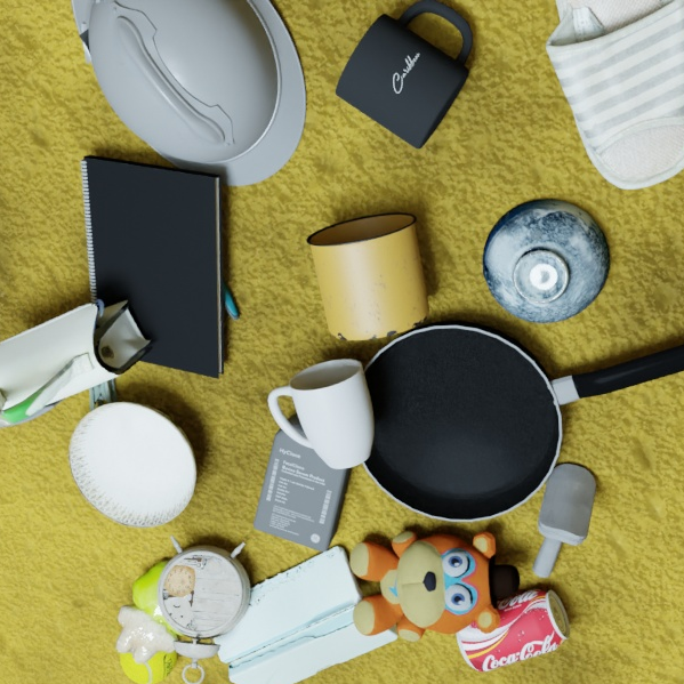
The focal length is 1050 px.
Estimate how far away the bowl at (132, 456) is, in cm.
112.3
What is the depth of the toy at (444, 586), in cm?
107.2
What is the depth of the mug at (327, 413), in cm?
100.5
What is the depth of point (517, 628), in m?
1.05
